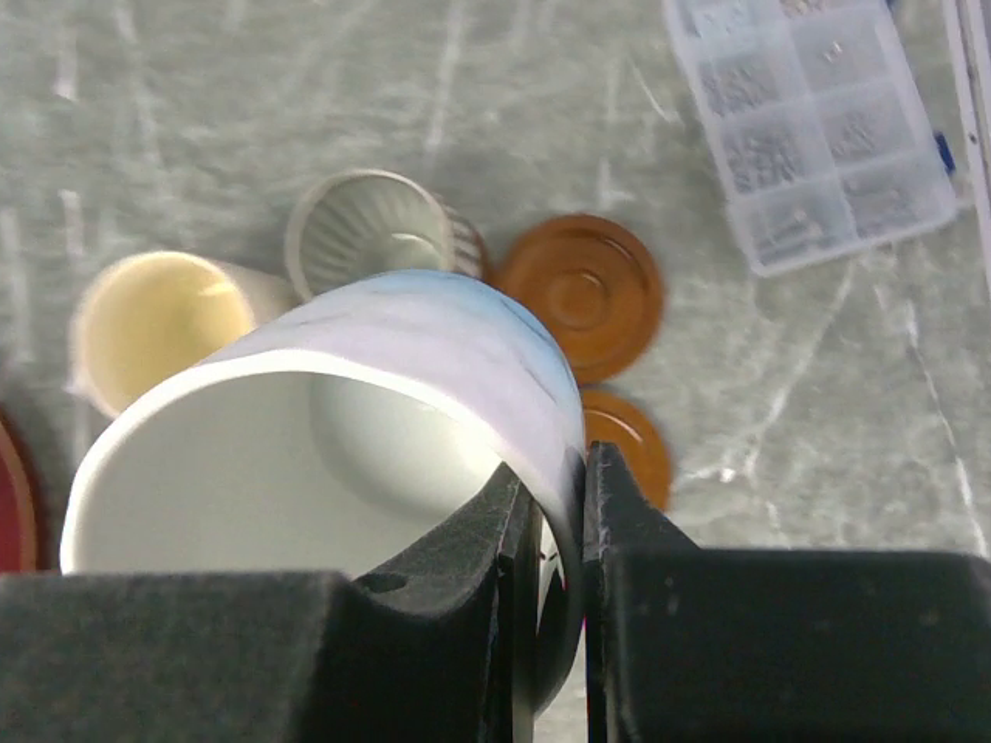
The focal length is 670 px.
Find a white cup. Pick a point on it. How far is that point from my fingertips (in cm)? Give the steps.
Where the fingertips would meet: at (569, 453), depth ≈ 14.9 cm
White cup: at (171, 305), depth ≈ 36.9 cm
Ahead = object depth − fingertip depth = 36.9 − 14.9 = 22.0 cm
Right of the fingertips ≈ -22.9 cm
Down from the fingertips ≈ -5.3 cm
Distance = √(ahead² + right² + down²) = √(22.0² + (-22.9)² + (-5.3)²) = 32.2 cm
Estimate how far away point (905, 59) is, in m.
0.42
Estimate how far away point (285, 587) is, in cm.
3.5
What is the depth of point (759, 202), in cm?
41.0
